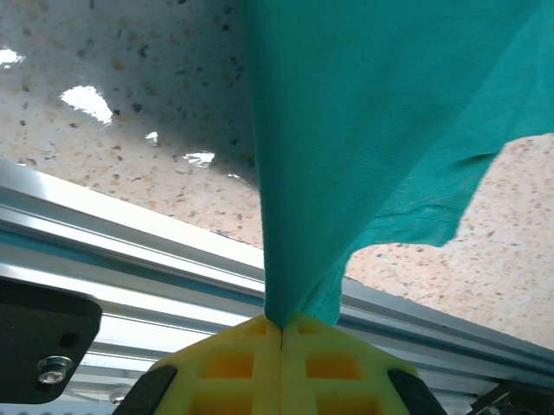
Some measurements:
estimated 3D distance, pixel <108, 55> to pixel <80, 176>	0.043 meters.
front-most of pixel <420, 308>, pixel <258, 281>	Pixel <258, 281>.
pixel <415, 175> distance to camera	0.147 meters.
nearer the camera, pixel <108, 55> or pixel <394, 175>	Pixel <108, 55>.
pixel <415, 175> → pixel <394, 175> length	0.023 meters.
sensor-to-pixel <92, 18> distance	0.093 meters.
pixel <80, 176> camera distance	0.118 meters.
